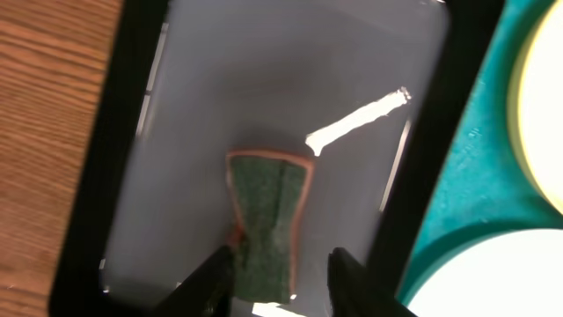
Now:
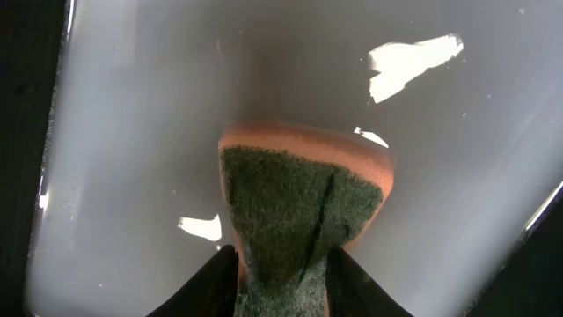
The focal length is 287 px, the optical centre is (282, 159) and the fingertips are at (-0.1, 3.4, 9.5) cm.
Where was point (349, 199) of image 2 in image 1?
[294, 176]
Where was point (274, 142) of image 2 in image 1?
[255, 152]
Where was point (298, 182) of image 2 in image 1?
[269, 170]
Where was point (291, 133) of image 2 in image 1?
[263, 149]
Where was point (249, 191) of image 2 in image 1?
[243, 175]
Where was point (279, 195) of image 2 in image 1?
[258, 176]
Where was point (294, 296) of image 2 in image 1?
[271, 236]
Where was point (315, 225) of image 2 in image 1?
[278, 190]
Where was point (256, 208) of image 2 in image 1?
[247, 183]
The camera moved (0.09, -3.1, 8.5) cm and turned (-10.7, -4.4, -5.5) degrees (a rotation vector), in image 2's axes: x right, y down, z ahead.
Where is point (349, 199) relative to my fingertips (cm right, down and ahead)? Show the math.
Same point in image 1: (294, 176)
Lens distortion: small
Corrected for the turn = (294, 176) rotated by (10.7, 4.4, 5.5) degrees = (317, 124)
Disparity in y = 124 - 199 = -75 px
Pixels from centre = 124 - 159 = -35 px
Depth = (focal length · move down - pixels from centre · move ahead) / disparity = (287 · (-3.1) - (-35) · 8.5) / (-75) = (-889.7 - (-297.5)) / (-75) = -592.2 / (-75) = 7.9 cm
Right of the camera = (x - centre x) · depth / focal length = (349 - 282) · 7.9 / 287 = 1.8 cm
Down from the camera = (y - centre y) · depth / focal length = (199 - 159) · 7.9 / 287 = 1.1 cm
From the fingertips = (right, down, depth) - fingertips = (1.8, 1.1, 7.9) - (-0.1, 3.4, 9.5) = (1.9, -2.3, -1.6) cm
Would the fingertips close on that exact spot? no
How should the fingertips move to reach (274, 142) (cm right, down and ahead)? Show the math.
Same point in image 1: (255, 152)
Lens distortion: small
Corrected for the turn = (255, 152) rotated by (10.7, 4.4, 5.5) degrees = (280, 96)
Disparity in y = 96 - 142 = -46 px
Pixels from centre = 96 - 159 = -63 px
Depth = (focal length · move down - pixels from centre · move ahead) / disparity = (287 · (-3.1) - (-63) · 8.5) / (-46) = (-889.7 - (-535.5)) / (-46) = -354.2 / (-46) = 7.7 cm
Right of the camera = (x - centre x) · depth / focal length = (274 - 282) · 7.7 / 287 = -0.2 cm
Down from the camera = (y - centre y) · depth / focal length = (142 - 159) · 7.7 / 287 = -0.5 cm
From the fingertips = (right, down, depth) - fingertips = (-0.2, -0.5, 7.7) - (-0.1, 3.4, 9.5) = (-0.1, -3.9, -1.8) cm
Would the fingertips close on that exact spot? no
